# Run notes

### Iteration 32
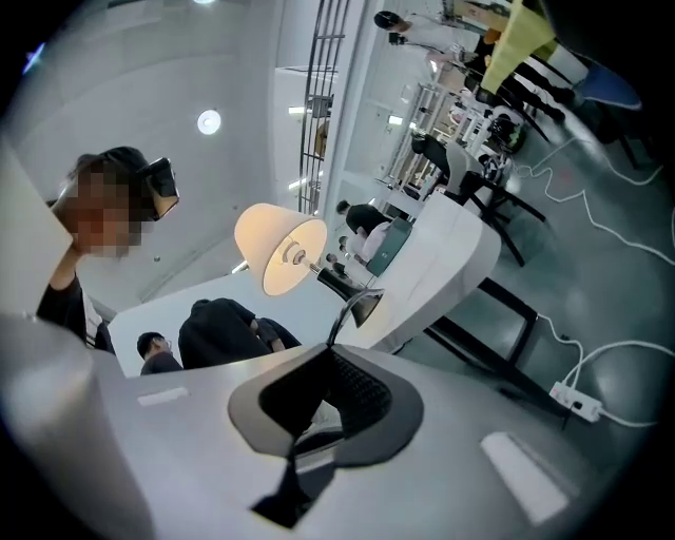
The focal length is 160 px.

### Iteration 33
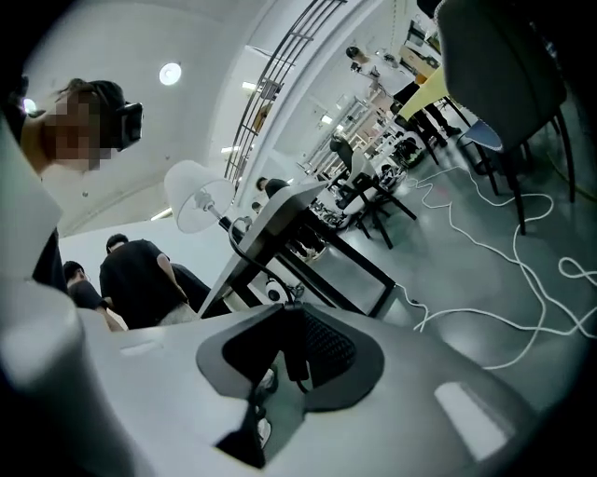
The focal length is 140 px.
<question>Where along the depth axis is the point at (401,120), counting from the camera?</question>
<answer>169 centimeters</answer>
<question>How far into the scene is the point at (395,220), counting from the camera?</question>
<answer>126 centimeters</answer>
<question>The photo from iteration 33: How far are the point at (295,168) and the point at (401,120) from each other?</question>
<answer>235 centimeters</answer>
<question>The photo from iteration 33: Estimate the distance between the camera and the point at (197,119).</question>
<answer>310 centimeters</answer>
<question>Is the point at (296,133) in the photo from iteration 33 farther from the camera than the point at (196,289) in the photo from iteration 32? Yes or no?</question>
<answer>yes</answer>
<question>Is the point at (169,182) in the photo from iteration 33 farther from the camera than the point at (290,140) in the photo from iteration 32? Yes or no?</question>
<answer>no</answer>
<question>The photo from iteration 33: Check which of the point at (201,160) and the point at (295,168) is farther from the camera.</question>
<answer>the point at (201,160)</answer>
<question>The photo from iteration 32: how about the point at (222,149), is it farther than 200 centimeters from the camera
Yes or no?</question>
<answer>yes</answer>
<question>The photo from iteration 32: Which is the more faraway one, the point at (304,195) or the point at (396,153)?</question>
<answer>the point at (304,195)</answer>
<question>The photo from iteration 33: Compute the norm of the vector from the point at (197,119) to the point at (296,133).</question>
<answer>320 centimeters</answer>
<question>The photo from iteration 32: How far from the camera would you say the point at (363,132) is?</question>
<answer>267 centimeters</answer>
